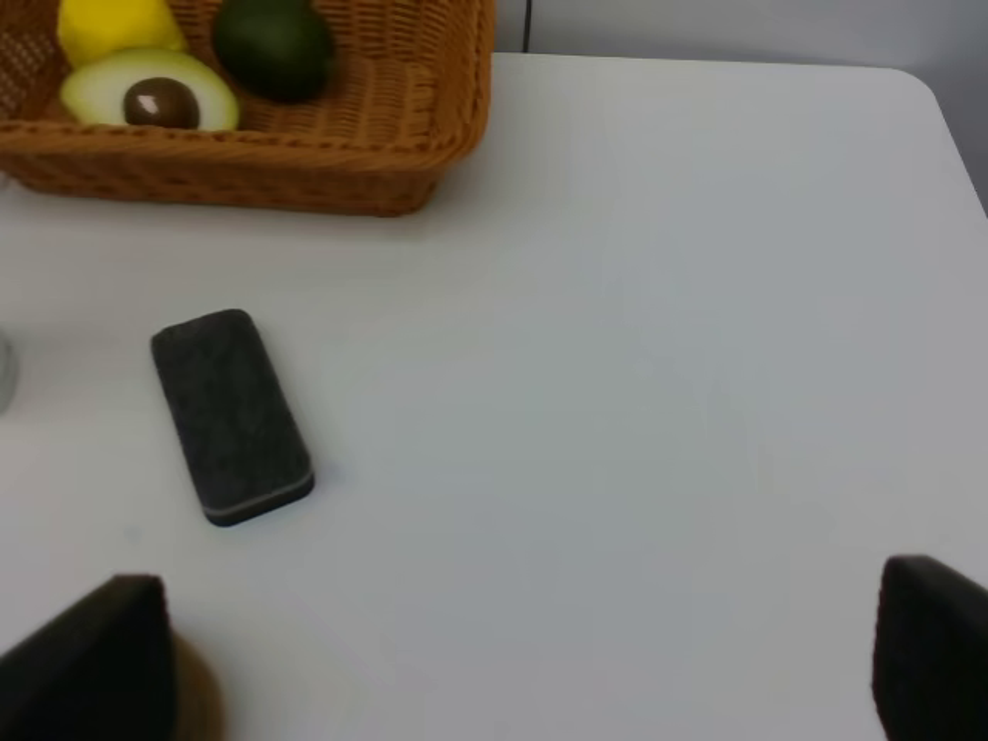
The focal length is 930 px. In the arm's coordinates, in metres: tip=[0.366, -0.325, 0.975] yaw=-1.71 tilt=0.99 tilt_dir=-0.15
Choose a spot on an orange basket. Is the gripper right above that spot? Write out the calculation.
Orange basket: at (311, 162)
Where the gripper would land: below the picture
Gap right in the picture ≈ -0.088 m
Gap up in the picture ≈ 0.312 m
Picture right, in the arm's axes = (cos(yaw), sin(yaw)) = (cos(-1.71), sin(-1.71)) = (-0.139, -0.990)
Picture up, in the arm's axes = (-sin(yaw), cos(yaw)) = (0.990, -0.139)
Move = gap right × picture right + gap up × picture up = -0.088 × (-0.139, -0.990) + 0.312 × (0.990, -0.139) = (0.321, 0.044) m
Goal = tip + move = (0.366, -0.325) + (0.321, 0.044) = (0.687, -0.281) m
Length of the move = √(0.321² + 0.044²) = 0.324 m
Lined up (within 0.02 m)? 0.324 ≥ 0.02, so no
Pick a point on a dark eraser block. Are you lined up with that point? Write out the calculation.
Dark eraser block: at (233, 419)
Where the gripper would land: below the picture
Gap right in the picture ≈ -0.114 m
Gap up in the picture ≈ 0.182 m
Picture right, in the arm's axes = (cos(yaw), sin(yaw)) = (cos(-1.71), sin(-1.71)) = (-0.139, -0.990)
Picture up, in the arm's axes = (-sin(yaw), cos(yaw)) = (0.990, -0.139)
Move = gap right × picture right + gap up × picture up = -0.114 × (-0.139, -0.990) + 0.182 × (0.990, -0.139) = (0.196, 0.088) m
Goal = tip + move = (0.366, -0.325) + (0.196, 0.088) = (0.562, -0.237) m
Length of the move = √(0.196² + 0.088²) = 0.215 m
Lined up (within 0.02 m)? 0.215 ≥ 0.02, so no
